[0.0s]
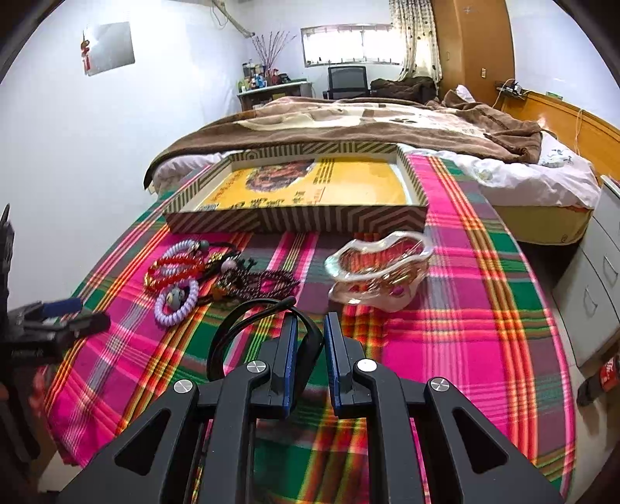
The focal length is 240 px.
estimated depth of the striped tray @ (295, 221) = 24.8 centimetres
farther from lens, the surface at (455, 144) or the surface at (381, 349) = The surface at (455, 144)
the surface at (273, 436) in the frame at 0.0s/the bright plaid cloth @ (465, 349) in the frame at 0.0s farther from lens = The bright plaid cloth @ (465, 349) in the frame at 0.0s
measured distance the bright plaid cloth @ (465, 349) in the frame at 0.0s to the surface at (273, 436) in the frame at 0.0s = 14.1 centimetres
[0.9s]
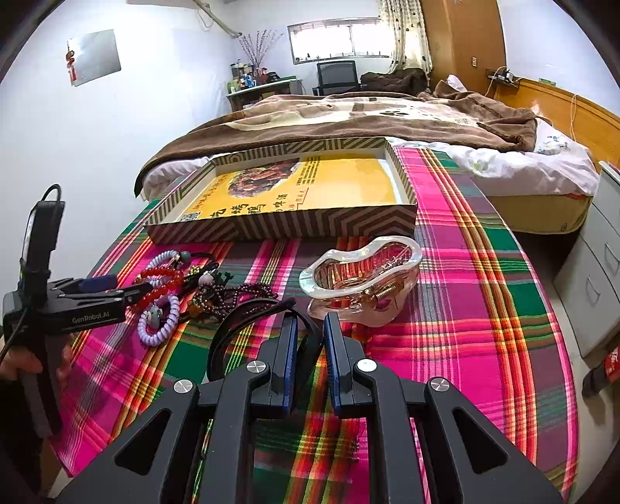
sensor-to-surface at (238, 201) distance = 31.5 centimetres
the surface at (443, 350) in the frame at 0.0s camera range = 13.8 centimetres
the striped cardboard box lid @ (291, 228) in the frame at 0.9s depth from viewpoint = 22.9 centimetres
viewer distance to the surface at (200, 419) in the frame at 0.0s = 5.7 centimetres
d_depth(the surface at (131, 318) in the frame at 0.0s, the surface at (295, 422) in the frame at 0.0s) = 7.1 centimetres
